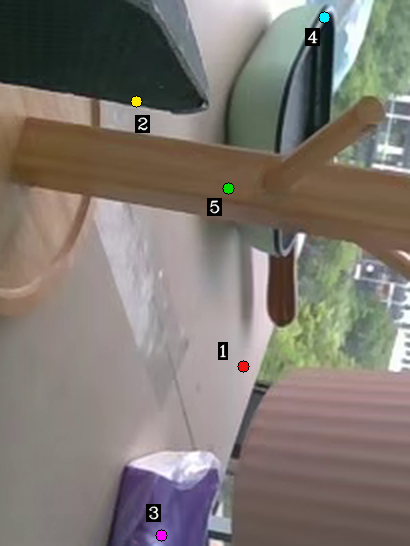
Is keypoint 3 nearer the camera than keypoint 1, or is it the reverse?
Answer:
keypoint 3
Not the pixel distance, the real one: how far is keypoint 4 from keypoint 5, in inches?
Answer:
17.2 inches
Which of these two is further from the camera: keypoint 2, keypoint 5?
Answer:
keypoint 5
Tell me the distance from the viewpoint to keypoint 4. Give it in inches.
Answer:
25.6 inches
